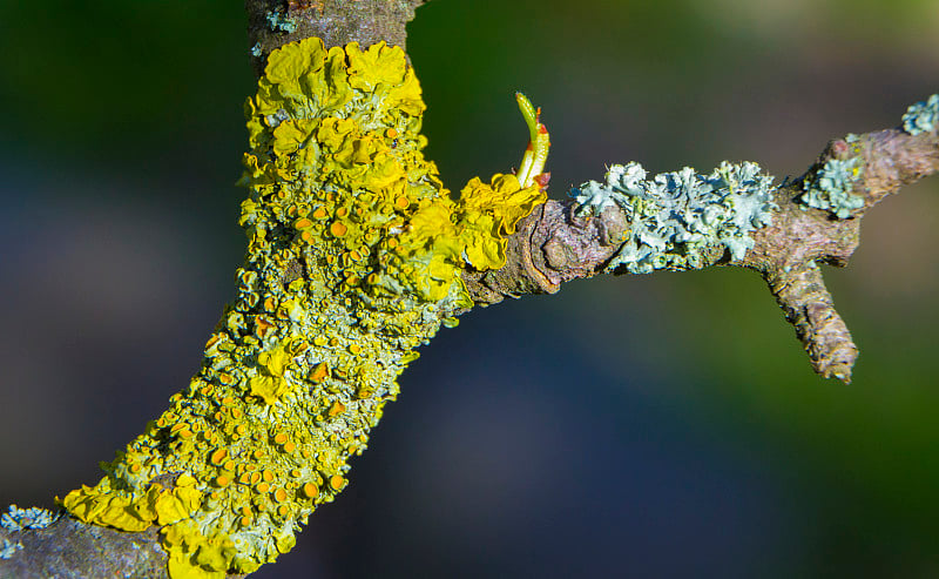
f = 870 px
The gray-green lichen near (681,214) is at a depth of 10.5cm.
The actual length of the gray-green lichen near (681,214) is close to 2.4cm.
